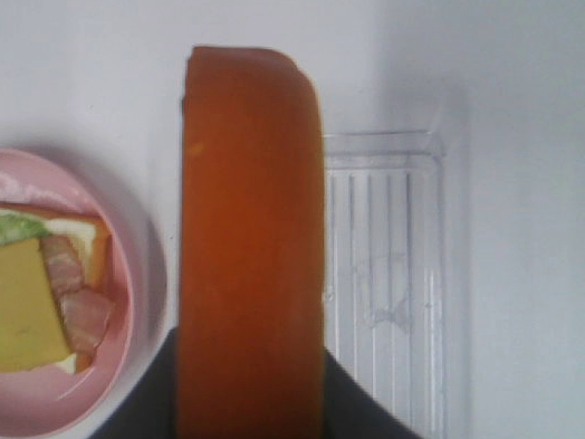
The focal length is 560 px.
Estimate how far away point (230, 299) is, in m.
0.069
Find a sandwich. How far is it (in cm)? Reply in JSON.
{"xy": [16, 283], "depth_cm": 37.8}
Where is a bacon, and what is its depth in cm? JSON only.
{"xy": [87, 311], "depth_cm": 37.0}
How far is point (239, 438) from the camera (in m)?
0.070
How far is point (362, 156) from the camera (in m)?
0.335
